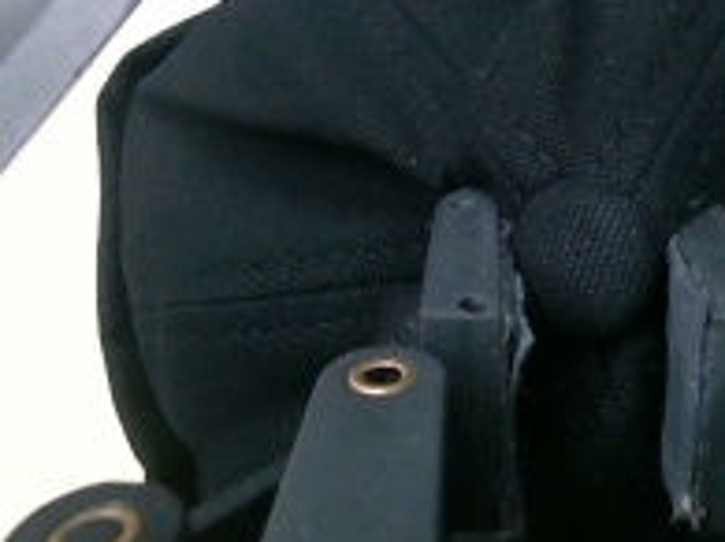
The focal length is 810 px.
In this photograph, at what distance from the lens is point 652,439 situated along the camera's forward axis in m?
0.096

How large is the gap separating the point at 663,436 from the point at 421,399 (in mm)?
40

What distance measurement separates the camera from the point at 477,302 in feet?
0.269

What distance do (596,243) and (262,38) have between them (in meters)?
0.073

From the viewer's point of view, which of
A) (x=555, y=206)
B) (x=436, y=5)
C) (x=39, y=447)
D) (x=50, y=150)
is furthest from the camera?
(x=50, y=150)

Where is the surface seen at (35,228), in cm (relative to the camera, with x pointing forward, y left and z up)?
(53.7, 19.9, 2.8)

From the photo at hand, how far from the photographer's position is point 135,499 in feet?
0.223

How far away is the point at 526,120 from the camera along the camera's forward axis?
0.108 meters

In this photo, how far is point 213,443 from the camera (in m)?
0.129

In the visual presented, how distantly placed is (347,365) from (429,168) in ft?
0.146

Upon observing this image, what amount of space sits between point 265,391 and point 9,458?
397 mm

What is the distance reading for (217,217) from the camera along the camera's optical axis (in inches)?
5.24

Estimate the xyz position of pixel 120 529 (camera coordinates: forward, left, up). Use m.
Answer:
(0.065, 0.017, -0.019)

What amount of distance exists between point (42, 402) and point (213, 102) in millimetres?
384

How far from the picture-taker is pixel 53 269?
20.34 inches

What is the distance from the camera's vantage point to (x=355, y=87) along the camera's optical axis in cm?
12.4

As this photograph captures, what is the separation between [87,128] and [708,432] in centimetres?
53.5

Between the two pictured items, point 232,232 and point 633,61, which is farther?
point 232,232

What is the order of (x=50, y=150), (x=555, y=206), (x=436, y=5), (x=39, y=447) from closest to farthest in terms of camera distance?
(x=555, y=206) < (x=436, y=5) < (x=39, y=447) < (x=50, y=150)

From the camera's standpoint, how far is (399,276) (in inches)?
4.54

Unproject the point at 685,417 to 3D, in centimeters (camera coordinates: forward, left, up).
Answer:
(8.5, -3.5, -1.6)

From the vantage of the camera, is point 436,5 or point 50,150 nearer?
point 436,5

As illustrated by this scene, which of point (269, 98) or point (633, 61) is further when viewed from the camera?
point (269, 98)
